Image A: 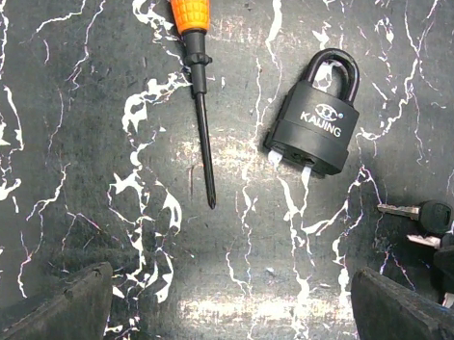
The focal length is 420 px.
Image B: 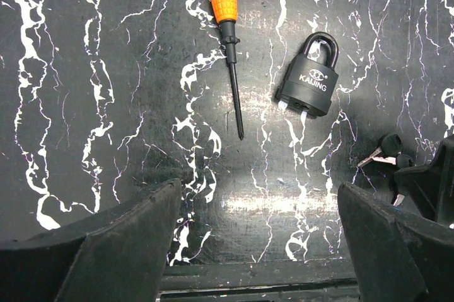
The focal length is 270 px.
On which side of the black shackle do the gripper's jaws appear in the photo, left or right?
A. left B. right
A
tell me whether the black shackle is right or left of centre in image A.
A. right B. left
A
